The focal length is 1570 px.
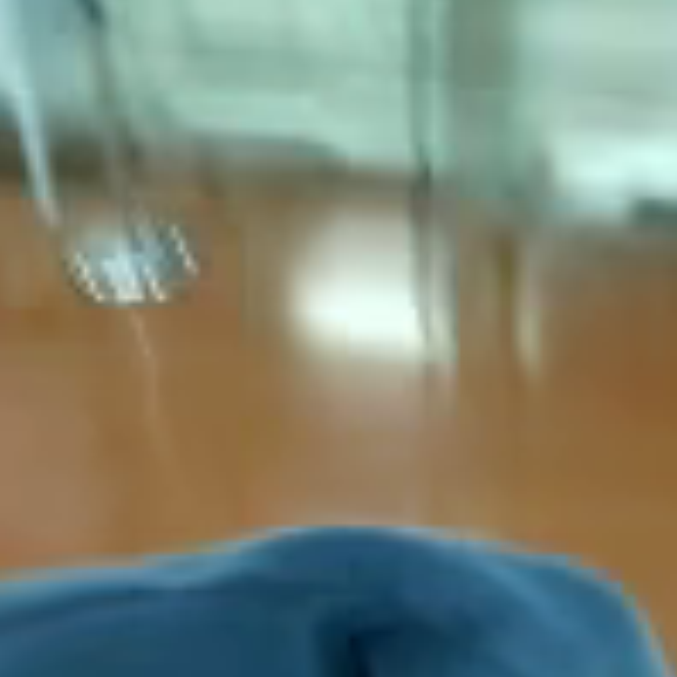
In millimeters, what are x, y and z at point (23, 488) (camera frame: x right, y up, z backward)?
(-235, -112, -1167)

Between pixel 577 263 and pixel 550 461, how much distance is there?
0.538ft

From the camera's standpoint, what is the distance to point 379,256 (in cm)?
121.4

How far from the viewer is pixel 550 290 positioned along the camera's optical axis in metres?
1.197

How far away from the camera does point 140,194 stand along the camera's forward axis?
1.219 meters

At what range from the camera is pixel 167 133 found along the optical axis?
3.909 feet

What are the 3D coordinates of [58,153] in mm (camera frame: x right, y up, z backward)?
(-212, 138, -1208)

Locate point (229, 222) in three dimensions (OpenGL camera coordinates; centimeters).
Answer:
(-8.4, 8.9, -122.7)

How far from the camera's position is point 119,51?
3.787 feet

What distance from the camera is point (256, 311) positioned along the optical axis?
123.4 cm

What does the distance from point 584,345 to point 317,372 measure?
20.3 cm

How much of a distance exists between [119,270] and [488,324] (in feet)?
0.972

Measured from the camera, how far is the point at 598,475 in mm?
1116

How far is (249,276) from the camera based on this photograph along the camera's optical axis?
123.9 cm

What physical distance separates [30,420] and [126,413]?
7.6 centimetres

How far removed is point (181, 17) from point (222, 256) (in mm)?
193

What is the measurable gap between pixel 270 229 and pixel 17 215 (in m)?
0.201

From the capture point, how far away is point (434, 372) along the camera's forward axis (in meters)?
1.198
